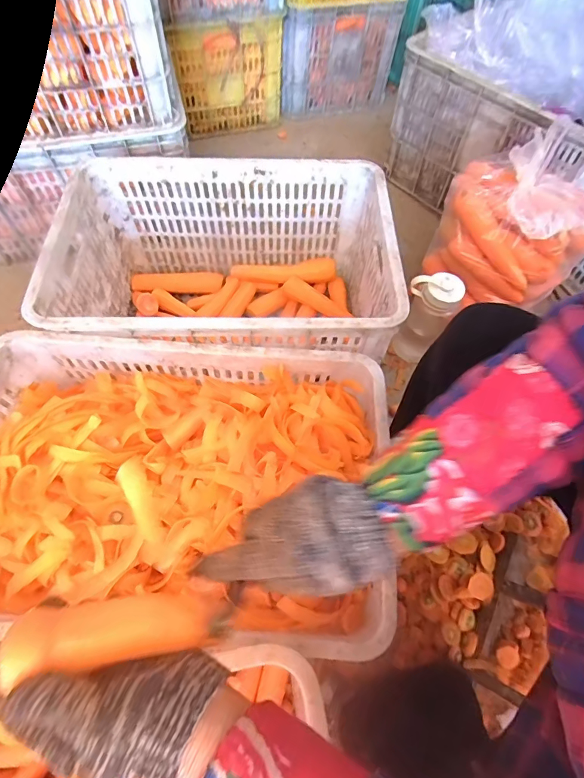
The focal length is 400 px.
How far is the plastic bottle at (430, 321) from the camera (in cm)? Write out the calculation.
Opposite edges: (443, 272), (413, 363)
Real size ≈ 18.4 cm
Size in the image = √((443 − 413)² + (363 − 272)²) = 96 px
Depth = focal length × real size / size in the image = 400 × 18.4 / 96 = 76.7 cm
